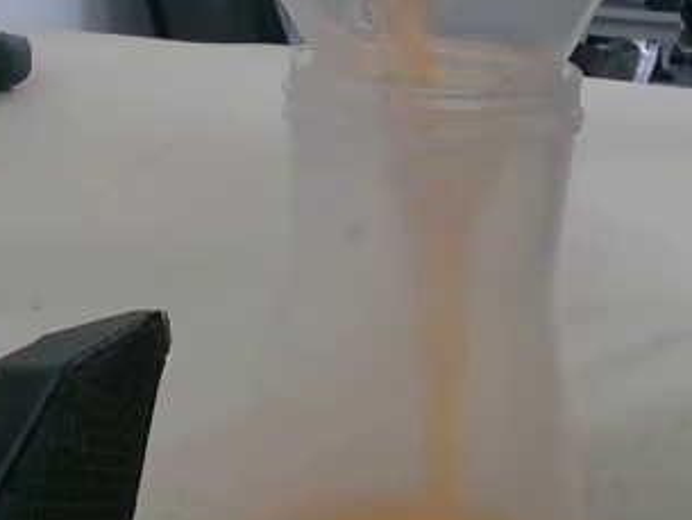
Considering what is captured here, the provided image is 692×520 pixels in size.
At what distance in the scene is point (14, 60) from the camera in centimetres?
67.8

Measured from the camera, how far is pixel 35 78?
0.730 m

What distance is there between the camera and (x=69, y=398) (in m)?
0.075

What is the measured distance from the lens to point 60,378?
7.5 centimetres

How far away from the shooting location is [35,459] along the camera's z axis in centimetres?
6.8

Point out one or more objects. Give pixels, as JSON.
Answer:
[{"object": "thin orange stream", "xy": [414, 200]}]
